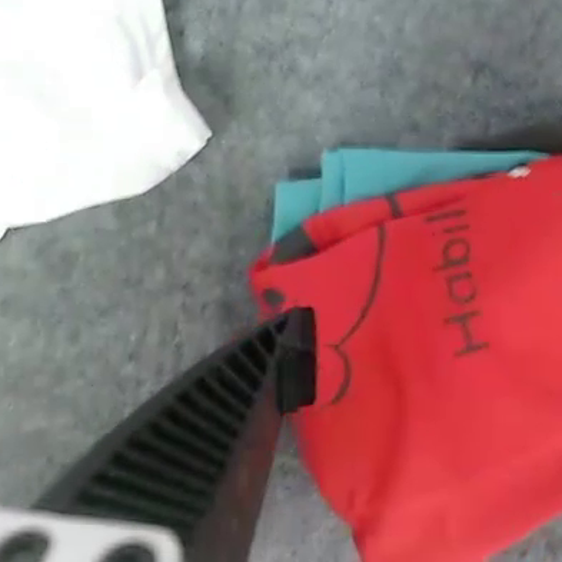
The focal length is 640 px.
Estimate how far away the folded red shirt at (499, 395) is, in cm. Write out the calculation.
Physical size ~ 14.2 cm
Edges: (442, 184), (535, 527)
Apparent size = sqrt((535 - 442)**2 + (527 - 184)**2) = 355 px
Distance = focal length * physical size / apparent size = 640 * 14.2 / 355 = 25.6 cm
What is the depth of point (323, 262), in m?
0.25
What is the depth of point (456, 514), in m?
0.25
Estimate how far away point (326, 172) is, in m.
0.26
